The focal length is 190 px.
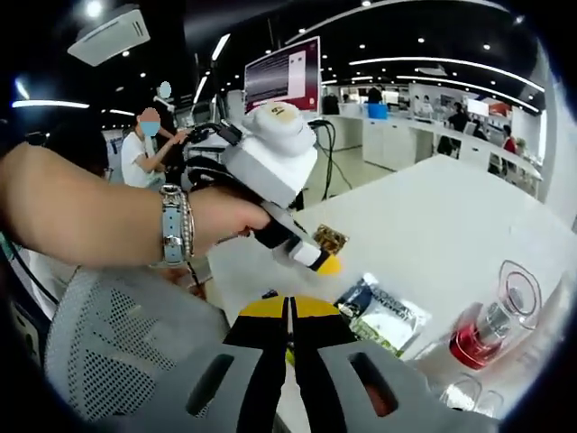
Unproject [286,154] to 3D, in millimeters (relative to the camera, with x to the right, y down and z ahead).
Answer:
(-3, -44, 141)

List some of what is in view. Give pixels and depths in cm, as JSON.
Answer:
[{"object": "sachet", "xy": [382, 315], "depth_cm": 18.9}, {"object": "gold box", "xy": [330, 240], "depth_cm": 25.5}]

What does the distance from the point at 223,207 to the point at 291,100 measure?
0.454 meters

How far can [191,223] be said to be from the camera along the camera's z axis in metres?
0.131

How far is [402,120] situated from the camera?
2.432 metres

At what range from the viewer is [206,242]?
0.143 meters

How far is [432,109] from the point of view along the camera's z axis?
3612 millimetres

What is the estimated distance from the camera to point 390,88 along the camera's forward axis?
4.165 meters

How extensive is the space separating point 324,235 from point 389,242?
13.6cm

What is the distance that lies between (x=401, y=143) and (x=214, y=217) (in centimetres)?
276.8

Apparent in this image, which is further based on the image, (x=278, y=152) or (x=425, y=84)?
(x=425, y=84)

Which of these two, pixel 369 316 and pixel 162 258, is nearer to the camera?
pixel 162 258

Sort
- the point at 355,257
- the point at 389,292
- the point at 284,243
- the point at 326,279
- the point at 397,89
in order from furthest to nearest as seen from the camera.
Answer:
the point at 397,89 > the point at 355,257 > the point at 326,279 > the point at 389,292 > the point at 284,243

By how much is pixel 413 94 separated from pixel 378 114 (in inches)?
128.51

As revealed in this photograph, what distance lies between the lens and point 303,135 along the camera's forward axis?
0.137m

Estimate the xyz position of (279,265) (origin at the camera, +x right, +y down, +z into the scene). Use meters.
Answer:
(-0.018, 0.084, 0.294)

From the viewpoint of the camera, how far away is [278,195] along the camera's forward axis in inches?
6.03

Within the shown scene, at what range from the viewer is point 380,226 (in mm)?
342
